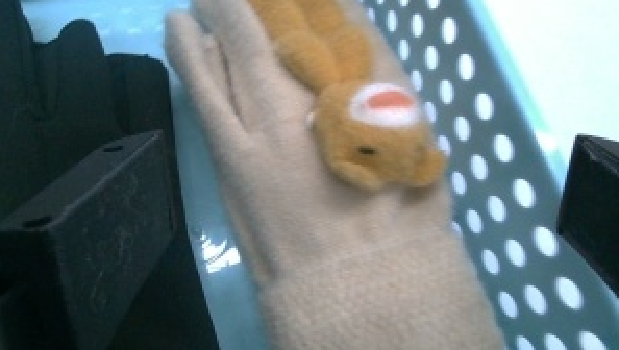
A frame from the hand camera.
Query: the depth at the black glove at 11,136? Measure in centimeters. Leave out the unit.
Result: 17
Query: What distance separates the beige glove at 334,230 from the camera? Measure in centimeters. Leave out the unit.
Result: 15
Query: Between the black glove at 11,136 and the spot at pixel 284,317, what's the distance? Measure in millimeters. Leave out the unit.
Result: 116
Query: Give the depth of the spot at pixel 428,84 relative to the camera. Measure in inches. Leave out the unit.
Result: 7
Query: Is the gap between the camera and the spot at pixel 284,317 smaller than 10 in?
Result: Yep
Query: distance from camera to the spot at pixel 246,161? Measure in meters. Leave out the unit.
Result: 0.16
